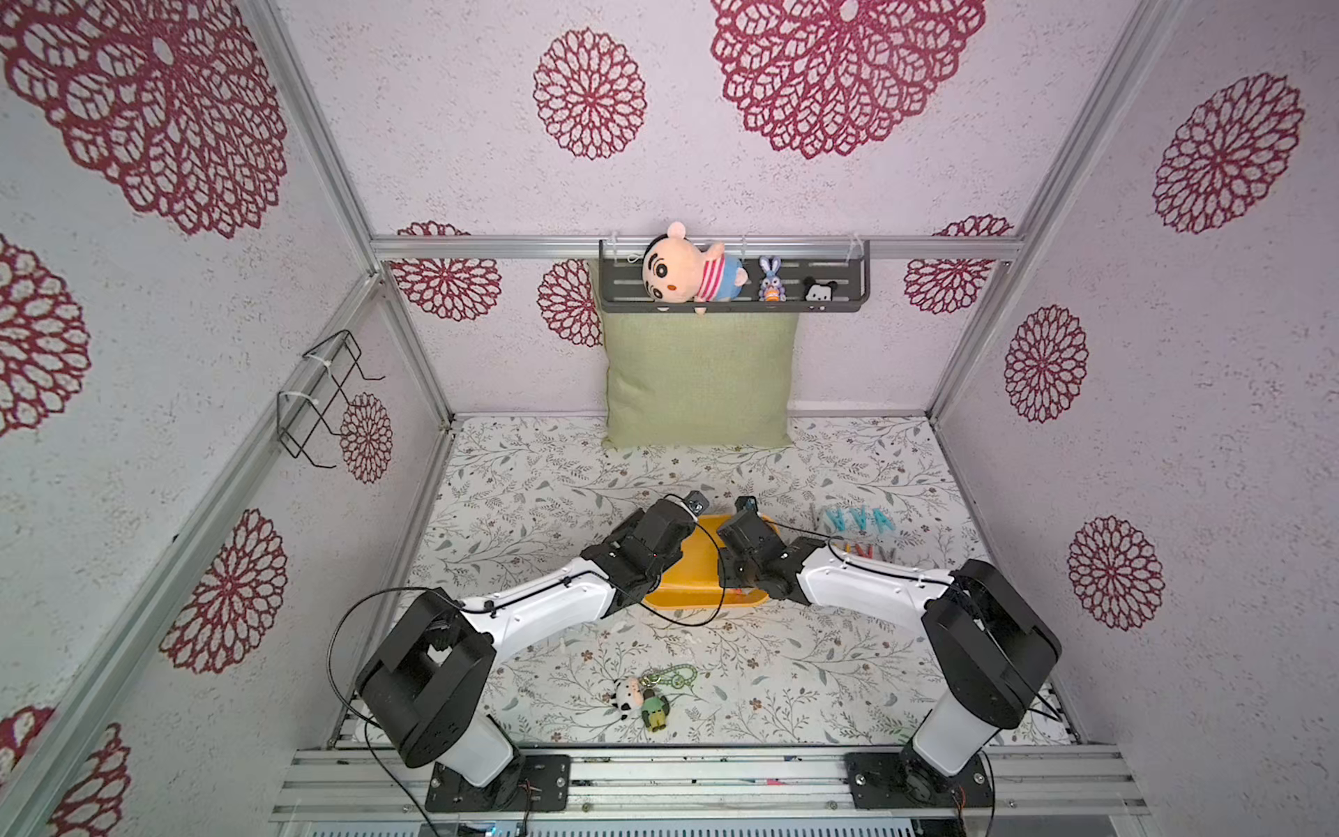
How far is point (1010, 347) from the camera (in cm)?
103.1
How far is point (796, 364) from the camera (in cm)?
120.0
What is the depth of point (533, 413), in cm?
126.3
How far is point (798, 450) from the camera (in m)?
1.180
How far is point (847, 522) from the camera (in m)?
1.047
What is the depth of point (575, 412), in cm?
126.5
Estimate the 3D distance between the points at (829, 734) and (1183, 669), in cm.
47.1
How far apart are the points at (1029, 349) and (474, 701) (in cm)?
108.9
